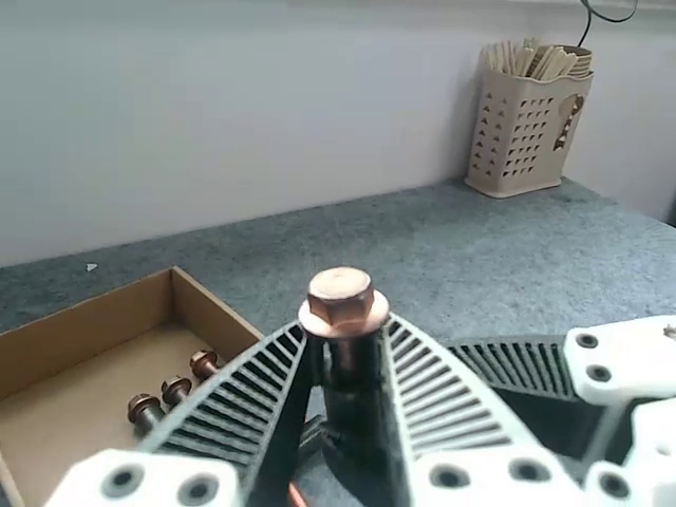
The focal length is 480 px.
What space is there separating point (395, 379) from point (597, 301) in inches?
17.38

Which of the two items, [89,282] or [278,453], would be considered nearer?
[278,453]

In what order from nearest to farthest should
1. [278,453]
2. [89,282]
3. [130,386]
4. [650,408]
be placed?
1. [278,453]
2. [650,408]
3. [130,386]
4. [89,282]

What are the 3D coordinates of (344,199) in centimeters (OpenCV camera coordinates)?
(0.9, -6.8, 60.5)

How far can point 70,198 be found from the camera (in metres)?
0.440

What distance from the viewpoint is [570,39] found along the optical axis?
665 millimetres

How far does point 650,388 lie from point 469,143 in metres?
0.591

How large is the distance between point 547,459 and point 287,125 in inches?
18.77

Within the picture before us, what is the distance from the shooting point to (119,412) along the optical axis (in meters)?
0.305

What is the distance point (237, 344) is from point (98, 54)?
0.266 meters

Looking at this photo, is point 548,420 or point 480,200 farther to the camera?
point 480,200

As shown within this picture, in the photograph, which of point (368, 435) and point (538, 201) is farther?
point (538, 201)

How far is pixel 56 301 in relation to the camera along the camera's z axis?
1.268 feet

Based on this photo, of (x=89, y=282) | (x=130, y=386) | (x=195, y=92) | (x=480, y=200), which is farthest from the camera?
(x=480, y=200)

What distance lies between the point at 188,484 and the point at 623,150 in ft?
3.295

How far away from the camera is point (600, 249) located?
0.556 meters

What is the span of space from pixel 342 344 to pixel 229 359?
0.259m

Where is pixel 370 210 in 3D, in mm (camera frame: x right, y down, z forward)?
(40, -51, 579)

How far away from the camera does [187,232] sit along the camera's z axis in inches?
19.40

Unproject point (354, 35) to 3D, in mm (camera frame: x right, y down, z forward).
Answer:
(18, -226, 497)

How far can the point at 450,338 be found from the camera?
0.397m

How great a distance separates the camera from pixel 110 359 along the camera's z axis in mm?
339

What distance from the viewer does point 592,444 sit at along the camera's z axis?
0.126m
